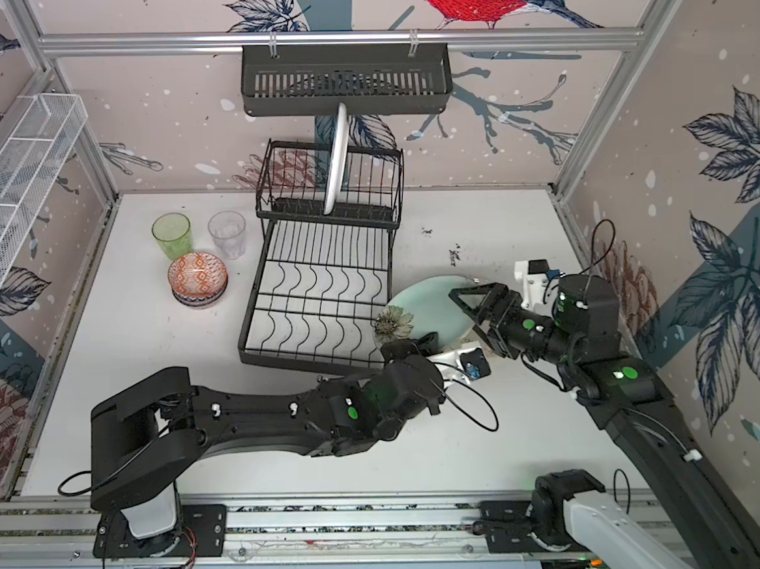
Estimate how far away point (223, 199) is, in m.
1.229
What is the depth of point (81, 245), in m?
1.156
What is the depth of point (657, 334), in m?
0.932
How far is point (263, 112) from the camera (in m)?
0.939
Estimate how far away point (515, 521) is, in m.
0.748
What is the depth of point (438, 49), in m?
0.933
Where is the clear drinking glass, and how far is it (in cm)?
(227, 229), 112.9 cm
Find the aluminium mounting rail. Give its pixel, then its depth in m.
(566, 531), 0.638 m
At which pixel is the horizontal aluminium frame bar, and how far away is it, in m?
(242, 44), 0.927 m
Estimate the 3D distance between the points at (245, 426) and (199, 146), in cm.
82.7
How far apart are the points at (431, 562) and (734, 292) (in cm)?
63.6
